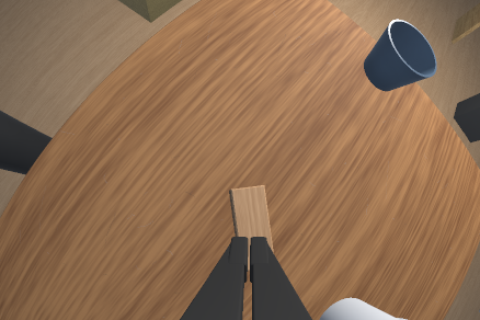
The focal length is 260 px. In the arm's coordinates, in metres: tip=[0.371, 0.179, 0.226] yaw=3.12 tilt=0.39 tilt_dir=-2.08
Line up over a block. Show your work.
Block: at (250, 214)
Where the gripper would land: (226, 225)
Offset right in the picture: about 0.022 m
Offset up in the picture: about 0.012 m
Picture right, in the arm's axes = (cos(yaw), sin(yaw)) = (cos(3.12), sin(3.12)) = (-1.000, 0.022)
Picture up, in the arm's axes = (-sin(yaw), cos(yaw)) = (-0.022, -1.000)
Move = offset right * picture right + offset up * picture up = 0.022 * (-1.000, 0.022) + 0.012 * (-0.022, -1.000) = (-0.022, -0.012) m
Goal = tip + move = (0.371, 0.179) + (-0.022, -0.012) = (0.349, 0.167) m
Length of the move = sqrt((-0.022)^2 + (-0.012)^2) = 0.025 m
Lined up before the move (within 0.02 m)? 0.025 >= 0.02, so no
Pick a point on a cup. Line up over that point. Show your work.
Cup: at (391, 65)
Where the gripper would land: (226, 225)
Offset right in the picture: about 0.186 m
Offset up in the picture: about 0.180 m
Picture right, in the arm's axes = (cos(yaw), sin(yaw)) = (cos(3.12), sin(3.12)) = (-1.000, 0.022)
Picture up, in the arm's axes = (-sin(yaw), cos(yaw)) = (-0.022, -1.000)
Move = offset right * picture right + offset up * picture up = 0.186 * (-1.000, 0.022) + 0.180 * (-0.022, -1.000) = (-0.190, -0.176) m
Goal = tip + move = (0.371, 0.179) + (-0.190, -0.176) = (0.181, 0.003) m
Length of the move = sqrt((-0.190)^2 + (-0.176)^2) = 0.259 m
Lined up before the move (within 0.02 m)? 0.259 >= 0.02, so no
